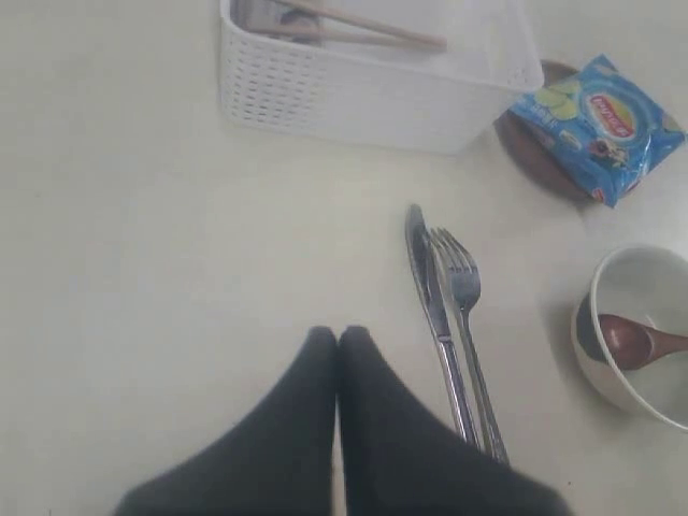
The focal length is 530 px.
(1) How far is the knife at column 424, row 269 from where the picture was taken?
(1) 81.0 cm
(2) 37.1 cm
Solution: 2
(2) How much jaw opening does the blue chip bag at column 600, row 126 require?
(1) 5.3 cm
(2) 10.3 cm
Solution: 2
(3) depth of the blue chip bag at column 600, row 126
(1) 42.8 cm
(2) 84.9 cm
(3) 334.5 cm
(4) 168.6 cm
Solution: 1
